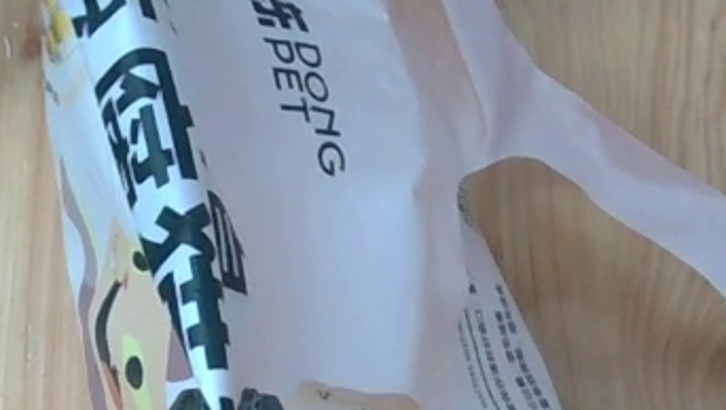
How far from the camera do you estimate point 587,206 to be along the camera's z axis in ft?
0.989

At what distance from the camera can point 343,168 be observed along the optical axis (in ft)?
0.623

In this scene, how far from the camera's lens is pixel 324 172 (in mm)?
186

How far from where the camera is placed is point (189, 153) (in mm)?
145

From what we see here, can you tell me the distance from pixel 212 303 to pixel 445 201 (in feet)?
0.274

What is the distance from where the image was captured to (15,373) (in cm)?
32.0

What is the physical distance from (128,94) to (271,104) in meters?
0.043

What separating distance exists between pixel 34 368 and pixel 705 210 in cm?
22.8

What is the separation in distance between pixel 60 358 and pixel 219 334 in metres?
0.208

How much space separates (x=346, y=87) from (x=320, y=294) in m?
0.051

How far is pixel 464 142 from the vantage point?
231mm

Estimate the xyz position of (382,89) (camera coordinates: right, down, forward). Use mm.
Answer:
(3, -25, 207)

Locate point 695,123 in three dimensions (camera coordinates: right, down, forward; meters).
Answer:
(0.101, -0.024, 0.305)

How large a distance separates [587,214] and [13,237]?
0.691ft

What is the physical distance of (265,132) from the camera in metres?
0.182

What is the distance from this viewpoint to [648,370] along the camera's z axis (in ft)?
0.914

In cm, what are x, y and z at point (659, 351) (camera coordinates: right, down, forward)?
(8.6, 4.4, 28.0)

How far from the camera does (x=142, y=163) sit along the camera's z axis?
14.5cm
